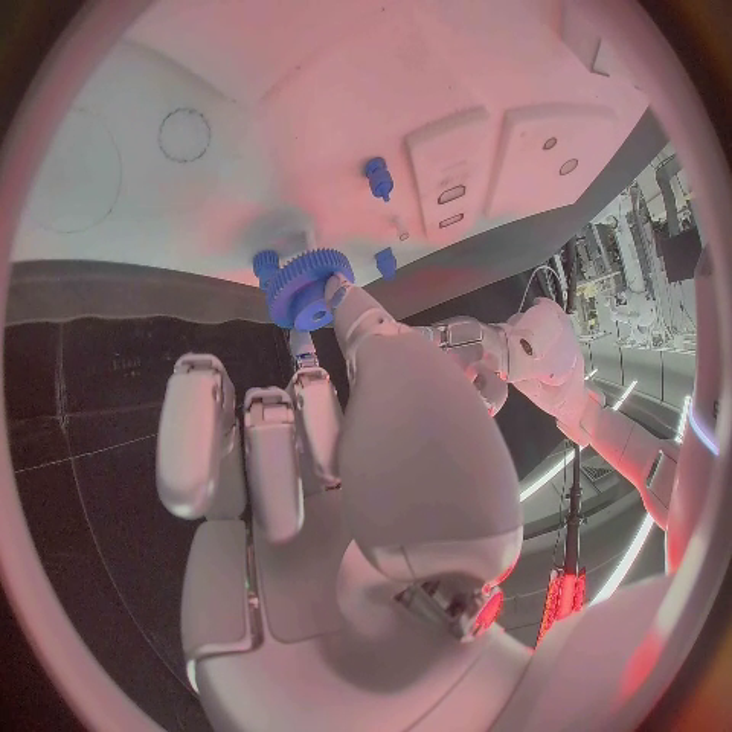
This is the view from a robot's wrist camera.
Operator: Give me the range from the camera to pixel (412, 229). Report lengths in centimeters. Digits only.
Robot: 18.1
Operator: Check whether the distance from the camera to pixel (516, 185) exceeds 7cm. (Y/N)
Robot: Y
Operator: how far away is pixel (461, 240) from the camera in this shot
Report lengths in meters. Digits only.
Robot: 0.226
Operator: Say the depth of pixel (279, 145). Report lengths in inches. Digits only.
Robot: 2.8
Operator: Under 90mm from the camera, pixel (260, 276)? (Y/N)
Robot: N
